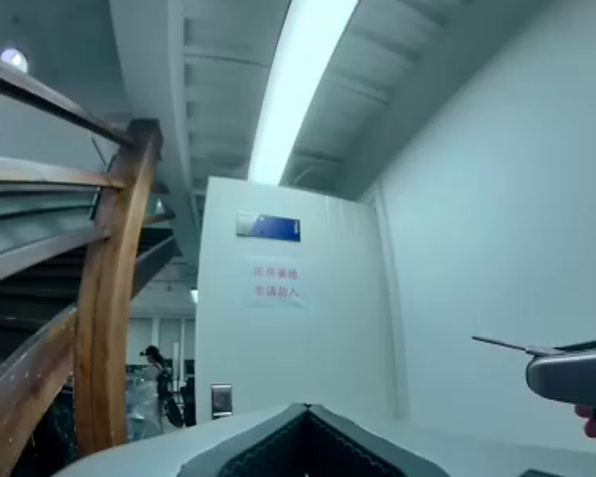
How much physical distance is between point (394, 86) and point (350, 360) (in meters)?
1.469

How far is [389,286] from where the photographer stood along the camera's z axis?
108.4cm

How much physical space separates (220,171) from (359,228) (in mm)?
1173

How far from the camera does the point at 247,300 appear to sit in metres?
0.865

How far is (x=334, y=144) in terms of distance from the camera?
5.274 ft

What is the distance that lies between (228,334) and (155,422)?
3.506 feet

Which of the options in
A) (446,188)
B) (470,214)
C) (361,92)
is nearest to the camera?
(470,214)

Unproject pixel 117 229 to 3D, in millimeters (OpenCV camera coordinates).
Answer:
(-685, -60, 806)

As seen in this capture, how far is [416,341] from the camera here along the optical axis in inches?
34.39

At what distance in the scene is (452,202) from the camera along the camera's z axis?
33.04 inches

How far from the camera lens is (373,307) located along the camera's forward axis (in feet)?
3.390

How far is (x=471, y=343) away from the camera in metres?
0.644

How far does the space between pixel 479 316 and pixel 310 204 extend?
2.769 ft

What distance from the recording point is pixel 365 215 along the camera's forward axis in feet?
4.092

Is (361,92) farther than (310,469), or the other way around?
(361,92)

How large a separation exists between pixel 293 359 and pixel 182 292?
11.100 ft

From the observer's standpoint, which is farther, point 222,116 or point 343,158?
point 343,158

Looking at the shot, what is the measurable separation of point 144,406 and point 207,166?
165.5cm

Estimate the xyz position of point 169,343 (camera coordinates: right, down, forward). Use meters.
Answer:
(-2.106, 1.626, 3.347)

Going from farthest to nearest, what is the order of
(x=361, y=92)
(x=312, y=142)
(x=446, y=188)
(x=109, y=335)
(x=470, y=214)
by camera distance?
1. (x=312, y=142)
2. (x=361, y=92)
3. (x=446, y=188)
4. (x=470, y=214)
5. (x=109, y=335)

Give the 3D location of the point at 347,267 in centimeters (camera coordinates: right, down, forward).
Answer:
(22.4, 13.0, 107.2)

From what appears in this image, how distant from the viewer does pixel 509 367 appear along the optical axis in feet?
1.644

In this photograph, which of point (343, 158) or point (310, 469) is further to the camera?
point (343, 158)
